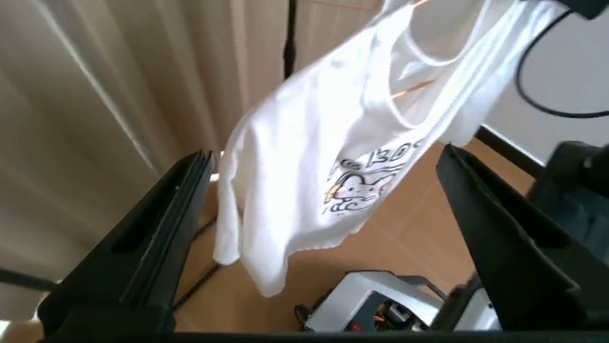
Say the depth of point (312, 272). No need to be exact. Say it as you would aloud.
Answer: One hundred thirty-three centimetres.
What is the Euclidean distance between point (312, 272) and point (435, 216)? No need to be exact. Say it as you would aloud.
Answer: Sixty-six centimetres.
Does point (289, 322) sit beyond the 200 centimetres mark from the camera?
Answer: No.
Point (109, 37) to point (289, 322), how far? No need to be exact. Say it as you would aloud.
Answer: One hundred twelve centimetres.
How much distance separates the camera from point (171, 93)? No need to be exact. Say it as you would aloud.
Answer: Ninety-six centimetres.
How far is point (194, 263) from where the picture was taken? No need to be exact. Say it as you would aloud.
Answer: One hundred twenty-nine centimetres.
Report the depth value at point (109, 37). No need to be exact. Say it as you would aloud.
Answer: Sixty-nine centimetres.
